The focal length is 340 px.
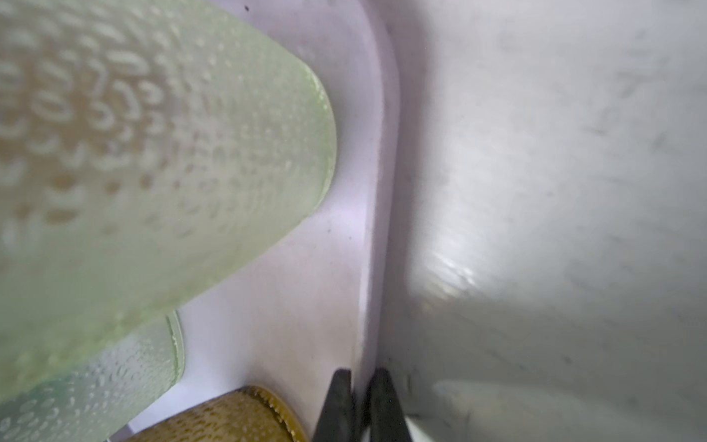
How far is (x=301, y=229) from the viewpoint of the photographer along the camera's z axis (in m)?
0.107

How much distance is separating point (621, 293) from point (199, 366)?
16.7 centimetres

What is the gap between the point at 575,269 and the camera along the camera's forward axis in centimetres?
6.4

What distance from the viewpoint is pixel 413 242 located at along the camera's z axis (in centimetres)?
8.6

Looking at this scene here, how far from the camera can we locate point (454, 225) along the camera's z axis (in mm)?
77

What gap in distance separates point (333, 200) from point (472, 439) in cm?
6.7

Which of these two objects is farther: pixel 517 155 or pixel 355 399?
pixel 355 399

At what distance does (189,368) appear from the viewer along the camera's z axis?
17.0cm

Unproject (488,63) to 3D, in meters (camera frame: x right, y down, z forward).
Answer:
(0.026, -0.028, 0.062)

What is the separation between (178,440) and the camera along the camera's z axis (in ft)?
0.363

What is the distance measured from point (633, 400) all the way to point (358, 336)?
0.059 meters

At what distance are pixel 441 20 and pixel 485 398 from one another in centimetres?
8.0

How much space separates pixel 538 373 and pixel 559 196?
3.6cm

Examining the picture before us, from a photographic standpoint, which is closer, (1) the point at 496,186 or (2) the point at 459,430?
(1) the point at 496,186

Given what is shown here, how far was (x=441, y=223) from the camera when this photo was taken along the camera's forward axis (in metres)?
0.079

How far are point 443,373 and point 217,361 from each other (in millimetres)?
107

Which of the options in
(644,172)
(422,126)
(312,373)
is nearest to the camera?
(644,172)

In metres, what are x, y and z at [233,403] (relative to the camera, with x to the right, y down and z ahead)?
(-0.043, 0.061, 0.129)

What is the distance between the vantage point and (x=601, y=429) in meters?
0.068

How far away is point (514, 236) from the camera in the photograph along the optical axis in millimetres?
69

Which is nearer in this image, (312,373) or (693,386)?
(693,386)

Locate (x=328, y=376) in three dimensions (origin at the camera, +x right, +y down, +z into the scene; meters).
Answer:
(-0.008, 0.046, 0.113)

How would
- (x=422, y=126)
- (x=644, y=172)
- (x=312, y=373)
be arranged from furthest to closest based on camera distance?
(x=312, y=373) → (x=422, y=126) → (x=644, y=172)
